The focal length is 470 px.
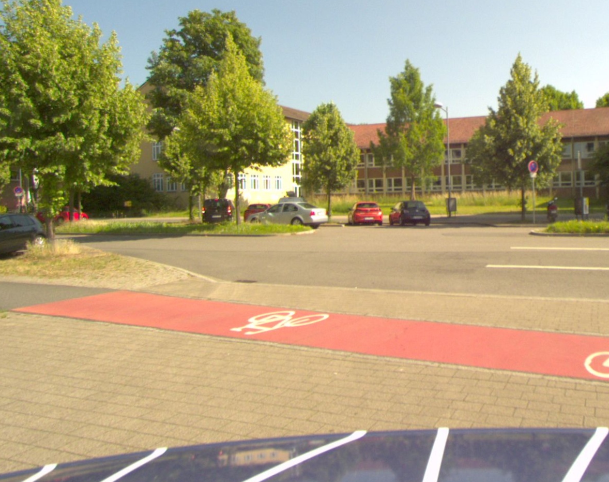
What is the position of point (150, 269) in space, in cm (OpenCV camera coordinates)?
(-363, 65, 1393)

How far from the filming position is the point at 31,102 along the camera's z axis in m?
15.5

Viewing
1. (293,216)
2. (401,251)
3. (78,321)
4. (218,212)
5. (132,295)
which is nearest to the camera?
(78,321)

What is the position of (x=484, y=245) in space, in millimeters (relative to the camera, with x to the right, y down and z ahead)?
(5698, 206, 14140)

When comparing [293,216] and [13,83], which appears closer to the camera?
[13,83]

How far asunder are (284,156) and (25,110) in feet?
32.6

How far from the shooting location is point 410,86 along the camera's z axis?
145 feet

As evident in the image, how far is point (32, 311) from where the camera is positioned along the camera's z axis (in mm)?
9707

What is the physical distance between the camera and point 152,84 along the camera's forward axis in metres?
48.4

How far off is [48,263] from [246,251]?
17.3 feet

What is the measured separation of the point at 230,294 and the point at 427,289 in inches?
156

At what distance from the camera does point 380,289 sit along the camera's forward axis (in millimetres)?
9796

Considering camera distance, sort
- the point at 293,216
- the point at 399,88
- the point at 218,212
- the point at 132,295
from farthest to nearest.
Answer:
the point at 399,88 → the point at 218,212 → the point at 293,216 → the point at 132,295

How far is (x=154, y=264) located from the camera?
15.5m

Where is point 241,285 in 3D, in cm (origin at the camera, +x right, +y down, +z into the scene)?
(-118, 94, 1136)

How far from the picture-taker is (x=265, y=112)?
21.6 metres

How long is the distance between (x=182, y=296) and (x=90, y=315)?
181 centimetres

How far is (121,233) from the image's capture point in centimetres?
2594

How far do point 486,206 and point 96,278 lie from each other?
29.1 meters

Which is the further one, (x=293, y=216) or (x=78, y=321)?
(x=293, y=216)

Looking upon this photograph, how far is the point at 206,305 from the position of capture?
9.28m

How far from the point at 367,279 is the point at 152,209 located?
146 feet

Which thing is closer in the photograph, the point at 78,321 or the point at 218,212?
the point at 78,321
